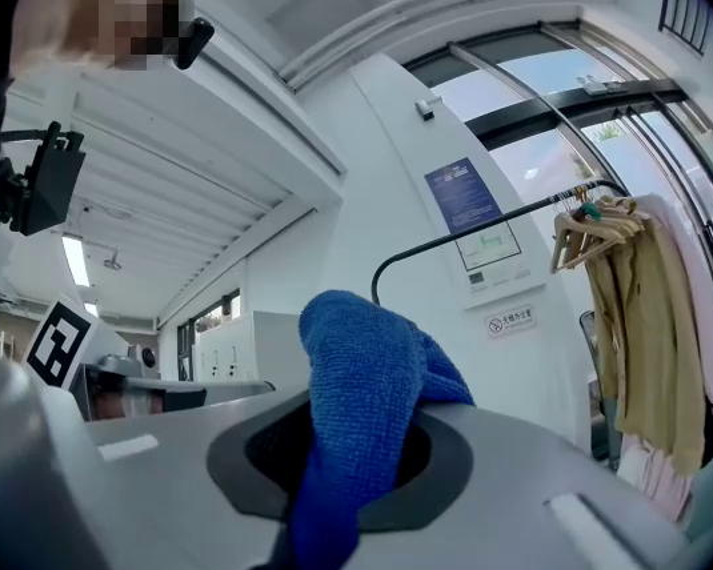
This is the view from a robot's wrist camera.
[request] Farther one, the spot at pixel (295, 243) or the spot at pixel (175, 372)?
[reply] the spot at pixel (175, 372)
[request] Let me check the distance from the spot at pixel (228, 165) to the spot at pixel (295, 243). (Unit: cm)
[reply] 82 centimeters
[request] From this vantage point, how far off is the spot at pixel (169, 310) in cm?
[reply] 323 centimeters
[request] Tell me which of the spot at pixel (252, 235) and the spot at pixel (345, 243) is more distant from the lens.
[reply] the spot at pixel (252, 235)
